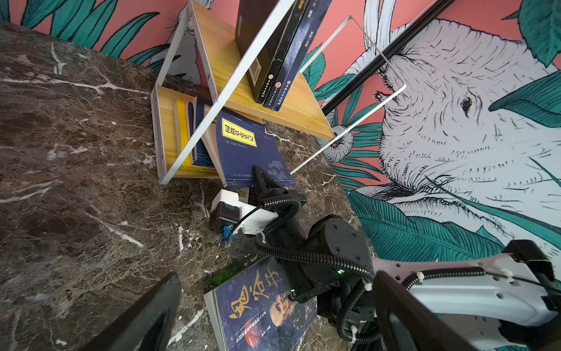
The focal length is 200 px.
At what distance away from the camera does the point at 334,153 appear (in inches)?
37.30

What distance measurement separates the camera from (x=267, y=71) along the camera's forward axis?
24.4cm

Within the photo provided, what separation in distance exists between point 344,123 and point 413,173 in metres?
0.338

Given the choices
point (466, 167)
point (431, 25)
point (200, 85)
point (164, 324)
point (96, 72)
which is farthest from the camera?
point (431, 25)

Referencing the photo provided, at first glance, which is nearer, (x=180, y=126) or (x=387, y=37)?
(x=180, y=126)

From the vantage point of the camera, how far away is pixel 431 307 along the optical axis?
24.4 centimetres

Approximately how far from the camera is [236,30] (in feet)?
1.075

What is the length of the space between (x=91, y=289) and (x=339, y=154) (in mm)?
893

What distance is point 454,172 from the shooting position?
65.4cm

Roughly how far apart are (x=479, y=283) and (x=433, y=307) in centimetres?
5.7

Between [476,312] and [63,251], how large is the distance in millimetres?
497

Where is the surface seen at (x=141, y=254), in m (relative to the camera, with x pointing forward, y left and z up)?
(0.283, 0.191, -0.114)

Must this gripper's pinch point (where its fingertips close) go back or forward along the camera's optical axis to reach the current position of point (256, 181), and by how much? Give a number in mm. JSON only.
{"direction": "forward", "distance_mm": 245}

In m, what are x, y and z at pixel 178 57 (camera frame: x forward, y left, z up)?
(0.488, 0.237, 0.258)

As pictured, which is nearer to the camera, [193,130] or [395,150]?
[193,130]

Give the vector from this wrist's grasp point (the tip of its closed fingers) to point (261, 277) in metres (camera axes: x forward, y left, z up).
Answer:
(0.272, 0.024, -0.137)

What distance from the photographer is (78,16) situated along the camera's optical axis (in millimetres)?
353

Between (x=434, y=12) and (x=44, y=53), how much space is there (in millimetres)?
1053

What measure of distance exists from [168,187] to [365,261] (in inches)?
12.99

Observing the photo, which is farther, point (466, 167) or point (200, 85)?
point (466, 167)

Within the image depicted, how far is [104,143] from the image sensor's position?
32.3 cm

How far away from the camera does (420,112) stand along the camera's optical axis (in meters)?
0.718

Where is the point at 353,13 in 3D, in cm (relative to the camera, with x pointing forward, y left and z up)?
(59.9, -24.3, 44.5)

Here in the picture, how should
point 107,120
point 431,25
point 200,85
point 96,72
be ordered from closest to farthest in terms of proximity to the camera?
point 107,120
point 96,72
point 200,85
point 431,25

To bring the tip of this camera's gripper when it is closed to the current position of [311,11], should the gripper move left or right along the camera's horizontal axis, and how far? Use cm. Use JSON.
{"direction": "right", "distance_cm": 3.9}

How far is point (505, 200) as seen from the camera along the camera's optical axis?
0.579 meters

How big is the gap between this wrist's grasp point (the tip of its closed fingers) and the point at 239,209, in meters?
0.178
